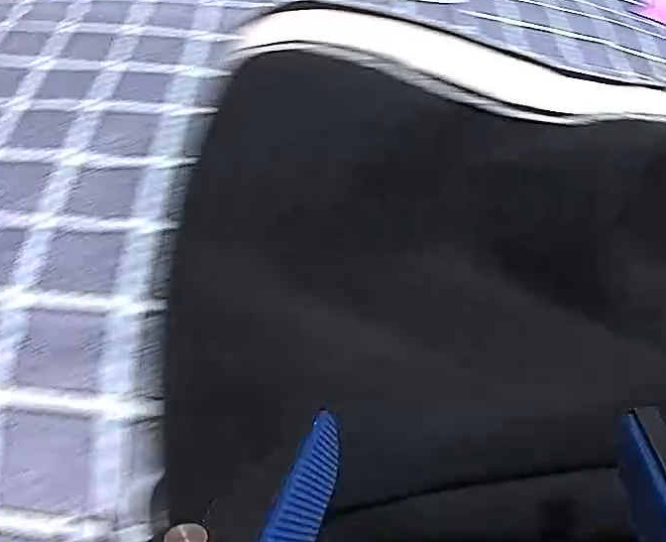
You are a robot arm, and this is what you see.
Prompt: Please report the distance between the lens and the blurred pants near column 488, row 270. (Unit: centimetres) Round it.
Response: 21 centimetres

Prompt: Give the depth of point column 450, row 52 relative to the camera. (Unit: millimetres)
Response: 274 millimetres

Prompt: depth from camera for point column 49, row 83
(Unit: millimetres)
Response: 289 millimetres

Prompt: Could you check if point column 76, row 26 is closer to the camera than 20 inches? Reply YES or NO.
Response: YES

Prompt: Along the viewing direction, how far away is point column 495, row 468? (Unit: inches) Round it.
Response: 6 inches

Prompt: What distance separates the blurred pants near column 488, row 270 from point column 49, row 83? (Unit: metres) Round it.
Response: 0.24 metres

